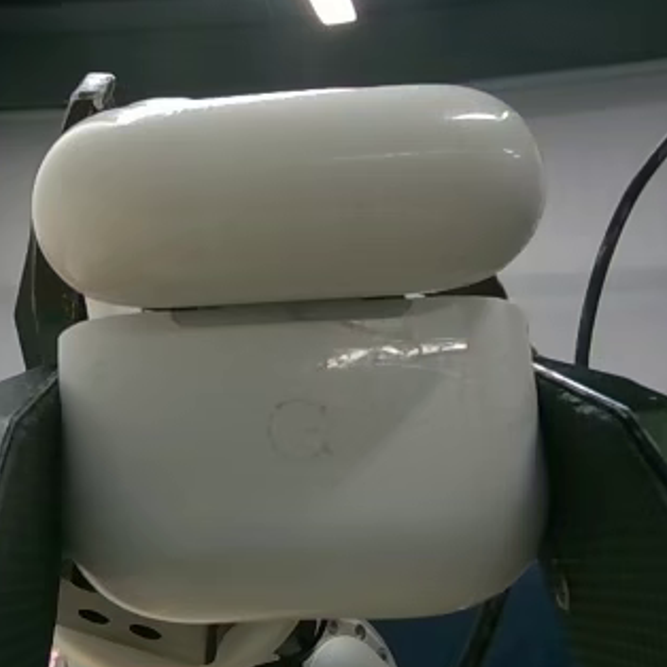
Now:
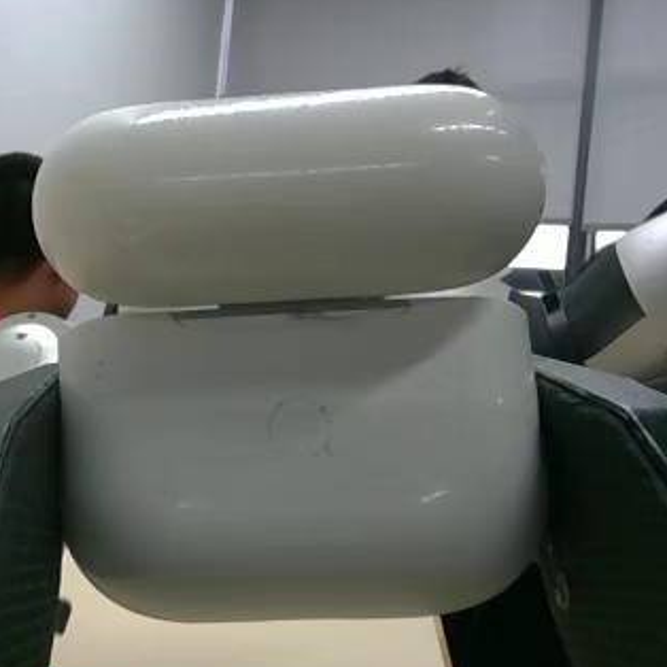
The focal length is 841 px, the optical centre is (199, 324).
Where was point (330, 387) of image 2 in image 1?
moved
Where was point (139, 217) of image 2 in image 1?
moved
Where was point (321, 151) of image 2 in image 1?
moved
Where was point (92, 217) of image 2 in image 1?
moved
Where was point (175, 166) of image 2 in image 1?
moved
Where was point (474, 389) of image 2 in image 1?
moved
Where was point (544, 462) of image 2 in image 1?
on the gripper
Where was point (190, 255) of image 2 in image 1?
moved
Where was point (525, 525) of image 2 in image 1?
on the gripper
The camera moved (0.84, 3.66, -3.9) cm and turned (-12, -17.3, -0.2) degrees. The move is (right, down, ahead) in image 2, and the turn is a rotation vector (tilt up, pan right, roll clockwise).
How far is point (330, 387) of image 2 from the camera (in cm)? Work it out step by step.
Same point in image 1: it moved, so can't triangulate
Estimated depth ≈ 8.7 cm
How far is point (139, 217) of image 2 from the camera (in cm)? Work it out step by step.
Same point in image 1: it moved, so can't triangulate
Estimated depth ≈ 8.3 cm
